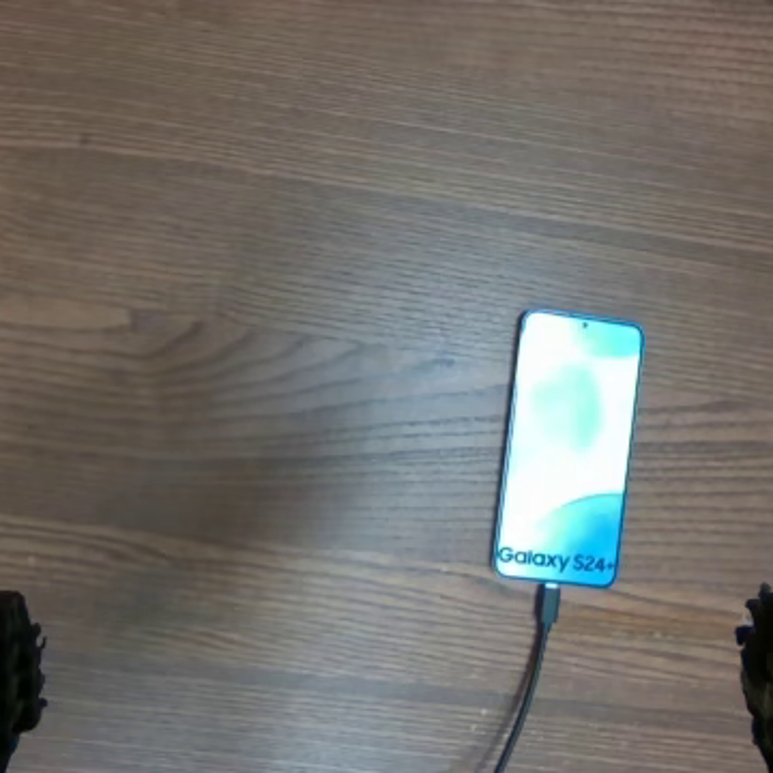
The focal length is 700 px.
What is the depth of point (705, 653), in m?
0.425
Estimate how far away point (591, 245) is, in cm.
42.3
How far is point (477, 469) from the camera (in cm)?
41.2
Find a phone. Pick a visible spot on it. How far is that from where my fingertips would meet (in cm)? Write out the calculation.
Where the fingertips would meet: at (366, 635), depth ≈ 9.5 cm
Phone: at (578, 355), depth ≈ 41.2 cm
Ahead = object depth - fingertip depth = 41.2 - 9.5 = 31.7 cm
Right of the fingertips ≈ 12.2 cm
Down from the fingertips ≈ -5.3 cm
Distance = √(ahead² + right² + down²) = √(31.7² + 12.2² + (-5.3)²) = 34.4 cm
